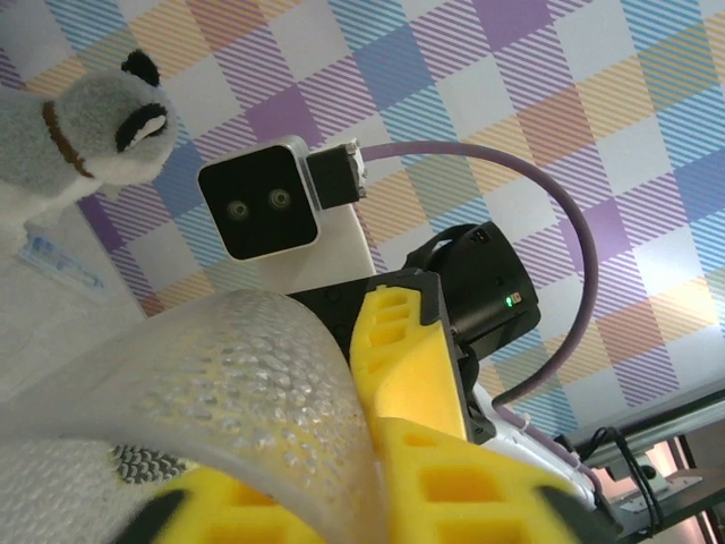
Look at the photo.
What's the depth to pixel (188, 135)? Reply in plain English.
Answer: It's 0.652 m away.
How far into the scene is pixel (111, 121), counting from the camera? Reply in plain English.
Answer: 0.404 m.
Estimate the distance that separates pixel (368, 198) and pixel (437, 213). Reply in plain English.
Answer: Approximately 0.107 m.
